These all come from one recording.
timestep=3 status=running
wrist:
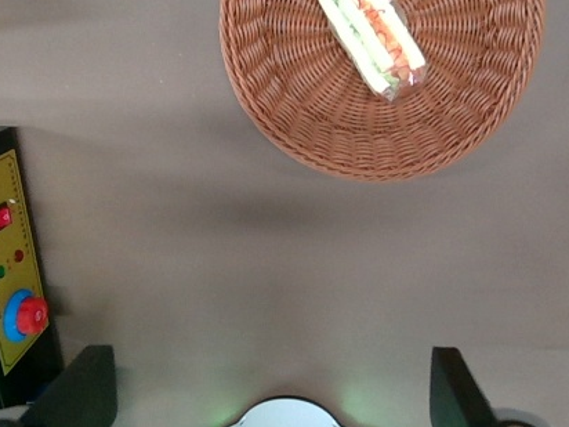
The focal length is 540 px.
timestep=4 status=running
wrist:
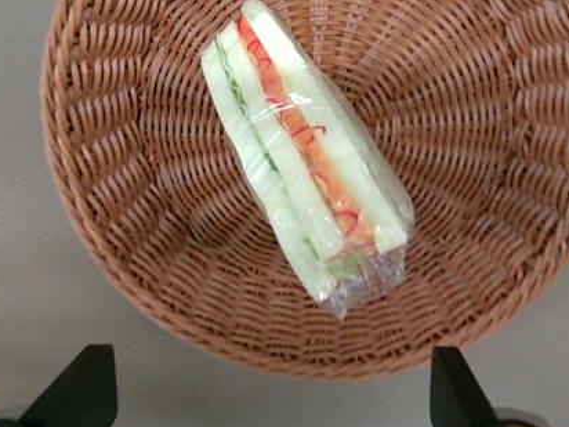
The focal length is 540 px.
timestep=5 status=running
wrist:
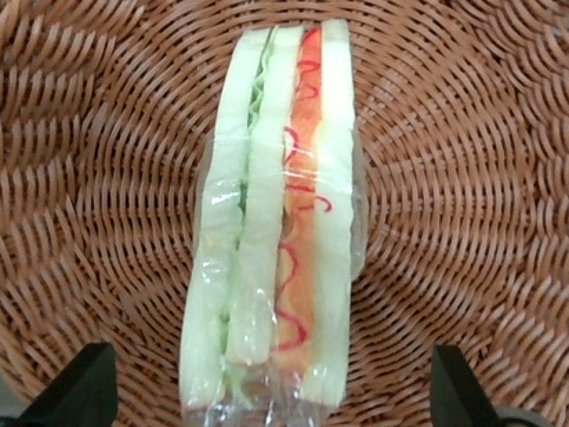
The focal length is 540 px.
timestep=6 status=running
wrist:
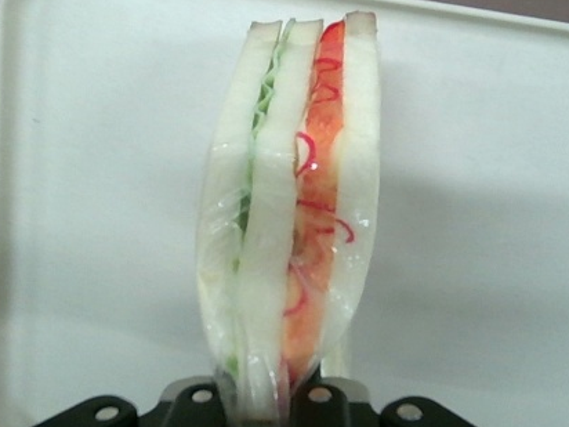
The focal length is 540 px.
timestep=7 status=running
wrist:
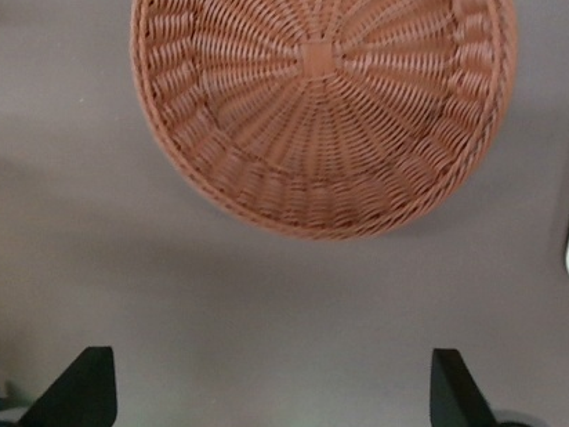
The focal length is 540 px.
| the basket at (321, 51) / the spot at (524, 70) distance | 167 millimetres |
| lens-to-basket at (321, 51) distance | 436 millimetres |
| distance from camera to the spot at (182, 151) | 454 millimetres |
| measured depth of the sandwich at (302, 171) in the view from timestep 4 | 229 millimetres |
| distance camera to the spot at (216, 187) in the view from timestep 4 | 329 millimetres |
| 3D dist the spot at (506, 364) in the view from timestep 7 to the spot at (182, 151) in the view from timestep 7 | 378 millimetres |
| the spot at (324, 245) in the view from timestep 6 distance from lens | 142 millimetres |
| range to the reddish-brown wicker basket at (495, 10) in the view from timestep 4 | 273 millimetres |
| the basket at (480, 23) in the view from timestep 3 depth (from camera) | 500 millimetres |
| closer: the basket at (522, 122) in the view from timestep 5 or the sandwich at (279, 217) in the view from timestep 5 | The sandwich |
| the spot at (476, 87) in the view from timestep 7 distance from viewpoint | 394 millimetres |
